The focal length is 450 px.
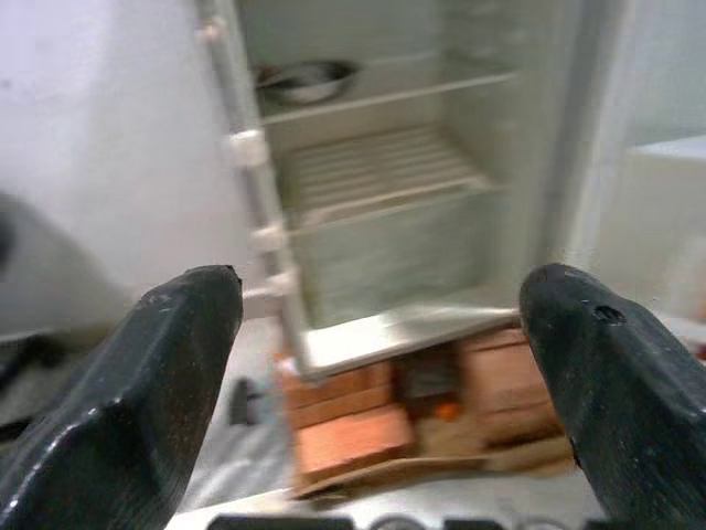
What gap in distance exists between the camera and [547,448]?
0.863m

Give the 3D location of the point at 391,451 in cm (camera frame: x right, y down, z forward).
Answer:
(7.1, 36.2, 87.3)

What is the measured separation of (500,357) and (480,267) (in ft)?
0.596

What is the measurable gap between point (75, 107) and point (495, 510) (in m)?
1.122

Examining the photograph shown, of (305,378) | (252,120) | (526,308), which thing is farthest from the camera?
(305,378)

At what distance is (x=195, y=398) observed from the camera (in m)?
0.077

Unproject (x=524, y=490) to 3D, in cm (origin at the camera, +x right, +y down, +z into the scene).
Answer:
(32.2, 42.8, 84.7)

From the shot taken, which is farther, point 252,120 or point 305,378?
point 305,378

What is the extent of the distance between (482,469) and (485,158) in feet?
1.969

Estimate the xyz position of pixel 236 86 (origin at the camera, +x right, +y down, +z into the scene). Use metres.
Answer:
(-0.131, -0.197, 0.496)

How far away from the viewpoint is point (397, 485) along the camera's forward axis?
0.874 meters

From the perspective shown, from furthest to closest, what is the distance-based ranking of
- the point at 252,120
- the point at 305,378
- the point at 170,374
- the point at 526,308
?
1. the point at 305,378
2. the point at 252,120
3. the point at 526,308
4. the point at 170,374

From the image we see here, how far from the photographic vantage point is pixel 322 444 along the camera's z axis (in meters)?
0.881

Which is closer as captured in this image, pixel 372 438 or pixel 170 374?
pixel 170 374

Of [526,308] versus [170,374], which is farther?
[526,308]

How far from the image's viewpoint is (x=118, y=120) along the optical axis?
92.1 cm

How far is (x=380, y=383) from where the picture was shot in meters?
0.906

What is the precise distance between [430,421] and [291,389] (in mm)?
330

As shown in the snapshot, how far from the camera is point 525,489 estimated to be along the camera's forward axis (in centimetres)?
84.8

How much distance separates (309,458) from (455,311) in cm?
40.1

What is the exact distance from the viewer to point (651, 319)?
2.81 inches

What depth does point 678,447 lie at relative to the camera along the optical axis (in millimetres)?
58

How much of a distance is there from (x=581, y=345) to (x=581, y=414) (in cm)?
1.3
